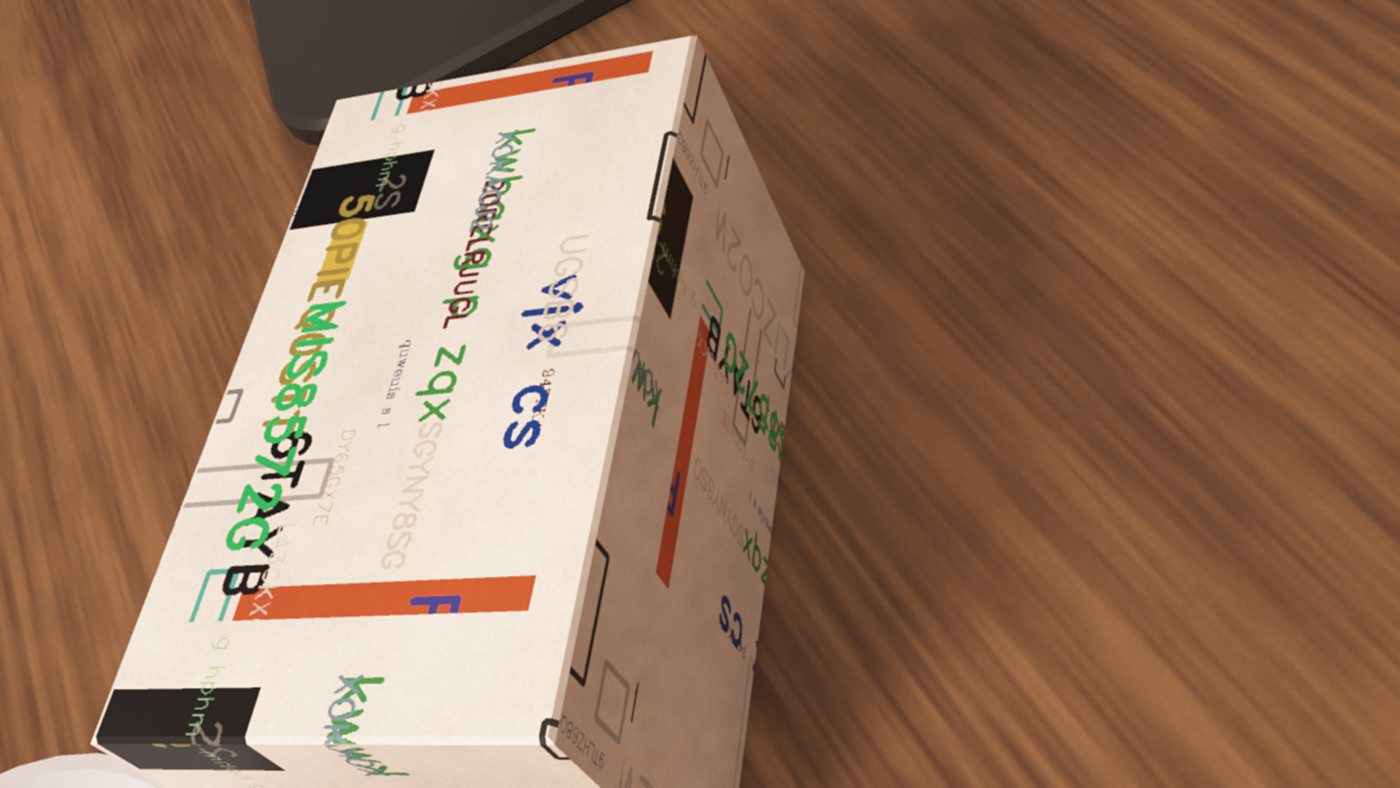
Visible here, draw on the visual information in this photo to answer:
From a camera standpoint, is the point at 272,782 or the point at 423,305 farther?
the point at 423,305

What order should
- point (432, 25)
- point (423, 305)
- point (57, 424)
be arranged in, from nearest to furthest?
point (423, 305), point (57, 424), point (432, 25)

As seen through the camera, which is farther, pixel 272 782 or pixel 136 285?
pixel 136 285

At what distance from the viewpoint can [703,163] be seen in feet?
0.837

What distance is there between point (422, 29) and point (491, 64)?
2.5 centimetres

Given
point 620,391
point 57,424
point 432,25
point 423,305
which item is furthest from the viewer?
point 432,25

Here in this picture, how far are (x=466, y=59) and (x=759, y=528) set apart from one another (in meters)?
0.172

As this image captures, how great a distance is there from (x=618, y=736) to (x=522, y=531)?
0.103 ft

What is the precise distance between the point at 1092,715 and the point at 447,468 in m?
0.108

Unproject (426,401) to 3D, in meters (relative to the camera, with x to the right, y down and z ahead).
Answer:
(-0.042, 0.001, 0.228)

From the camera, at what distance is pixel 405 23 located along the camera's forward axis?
395 millimetres

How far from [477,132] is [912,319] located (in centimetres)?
9.2

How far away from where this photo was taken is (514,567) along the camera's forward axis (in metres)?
0.203

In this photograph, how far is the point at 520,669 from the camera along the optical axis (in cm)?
19.3

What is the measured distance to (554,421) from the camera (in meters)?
0.216

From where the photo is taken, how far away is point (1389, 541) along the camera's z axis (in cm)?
23.3

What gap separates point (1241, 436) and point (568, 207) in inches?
4.75

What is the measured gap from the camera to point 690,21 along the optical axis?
1.213 ft

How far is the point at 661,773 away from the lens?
0.217 meters

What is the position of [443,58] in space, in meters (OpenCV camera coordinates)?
(-0.066, -0.086, 0.380)

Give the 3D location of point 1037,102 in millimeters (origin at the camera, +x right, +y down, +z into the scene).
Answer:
(72, -62, 313)

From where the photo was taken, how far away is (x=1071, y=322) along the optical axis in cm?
27.8
